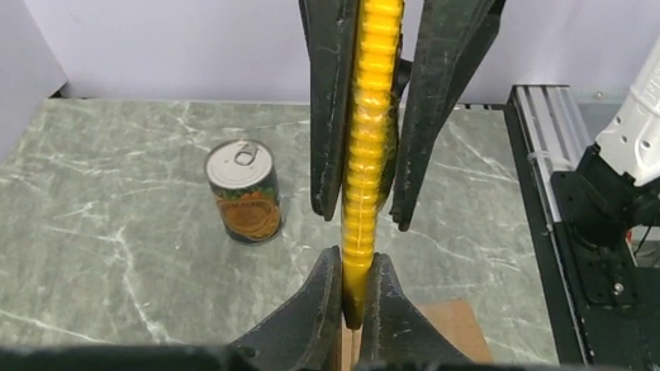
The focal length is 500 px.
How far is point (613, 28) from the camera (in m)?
0.725
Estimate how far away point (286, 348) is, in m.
0.078
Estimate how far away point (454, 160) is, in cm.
69.8
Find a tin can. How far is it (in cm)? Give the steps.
Position in the image: (240, 170)
Edges: (233, 141), (258, 242)
Size in the image = sqrt((258 - 233)**2 + (242 - 141)**2) = 104 px
Physical size ~ 12.1 cm
Distance from the camera = focal length * physical size / size in the image = 500 * 12.1 / 104 = 58.2 cm
